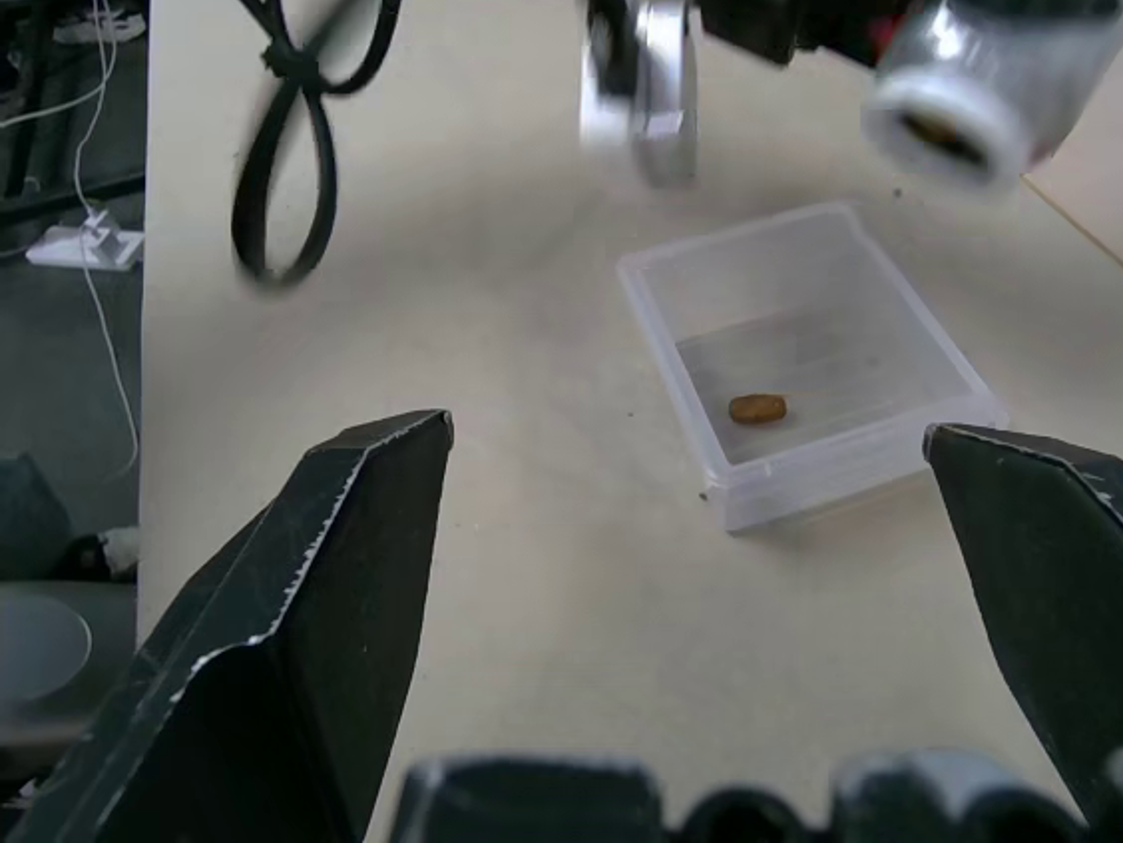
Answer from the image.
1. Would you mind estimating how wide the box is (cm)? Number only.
10.1
